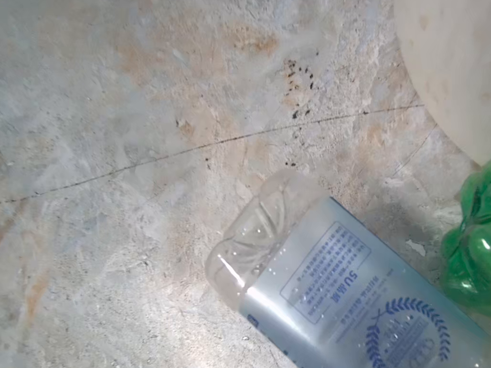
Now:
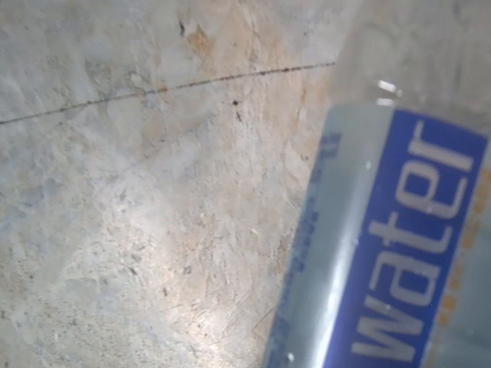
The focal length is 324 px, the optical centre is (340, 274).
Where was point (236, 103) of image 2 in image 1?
[207, 160]
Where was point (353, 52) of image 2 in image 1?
[273, 125]
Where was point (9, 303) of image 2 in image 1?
[72, 289]
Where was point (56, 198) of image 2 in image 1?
[103, 223]
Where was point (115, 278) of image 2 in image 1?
[135, 268]
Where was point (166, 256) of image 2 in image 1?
[166, 252]
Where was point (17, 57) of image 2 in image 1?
[88, 148]
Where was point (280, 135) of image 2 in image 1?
[233, 175]
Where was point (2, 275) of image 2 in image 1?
[69, 272]
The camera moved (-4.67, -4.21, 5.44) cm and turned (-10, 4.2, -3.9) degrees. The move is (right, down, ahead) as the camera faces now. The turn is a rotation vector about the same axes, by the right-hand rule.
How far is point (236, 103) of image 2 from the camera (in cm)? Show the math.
In image 1: (207, 160)
Lens distortion: small, but non-square pixels can throw off triangulation
Depth by eye ~ 10.5 cm
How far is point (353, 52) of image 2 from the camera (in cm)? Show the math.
In image 1: (273, 125)
Lens distortion: small, but non-square pixels can throw off triangulation
Depth by eye ~ 10.4 cm
